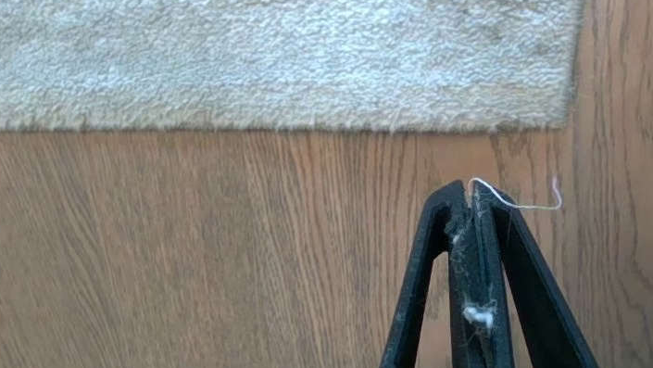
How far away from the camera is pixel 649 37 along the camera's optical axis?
0.384 meters

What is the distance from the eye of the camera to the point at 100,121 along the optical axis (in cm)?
46.8

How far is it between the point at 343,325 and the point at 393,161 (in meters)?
0.150

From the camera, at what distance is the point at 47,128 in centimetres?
48.1

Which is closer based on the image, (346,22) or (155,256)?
(346,22)

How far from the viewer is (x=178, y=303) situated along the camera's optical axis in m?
0.522

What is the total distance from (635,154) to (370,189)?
197mm

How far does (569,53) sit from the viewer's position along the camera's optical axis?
38.9 cm

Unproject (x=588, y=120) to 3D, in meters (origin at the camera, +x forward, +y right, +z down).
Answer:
(0.410, 0.186, -0.046)

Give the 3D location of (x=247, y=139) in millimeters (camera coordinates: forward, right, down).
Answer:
(459, -55, -32)

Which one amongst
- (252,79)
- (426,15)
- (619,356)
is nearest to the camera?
(426,15)

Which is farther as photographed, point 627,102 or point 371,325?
point 371,325

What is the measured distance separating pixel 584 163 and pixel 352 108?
17.3 centimetres

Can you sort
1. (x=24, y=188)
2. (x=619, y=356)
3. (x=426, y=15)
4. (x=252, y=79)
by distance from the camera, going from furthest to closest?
(x=24, y=188) → (x=619, y=356) → (x=252, y=79) → (x=426, y=15)

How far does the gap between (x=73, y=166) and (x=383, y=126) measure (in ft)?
0.802

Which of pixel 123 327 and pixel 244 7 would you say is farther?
pixel 123 327

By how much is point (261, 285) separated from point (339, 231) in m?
0.084

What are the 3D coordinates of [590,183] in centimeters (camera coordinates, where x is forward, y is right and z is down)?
(42.4, 19.5, -0.2)

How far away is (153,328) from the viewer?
1.759ft

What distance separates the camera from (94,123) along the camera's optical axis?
0.470 m

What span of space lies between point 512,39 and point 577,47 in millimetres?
51

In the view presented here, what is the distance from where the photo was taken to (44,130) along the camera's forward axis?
0.487 meters

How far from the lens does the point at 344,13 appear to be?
1.322ft
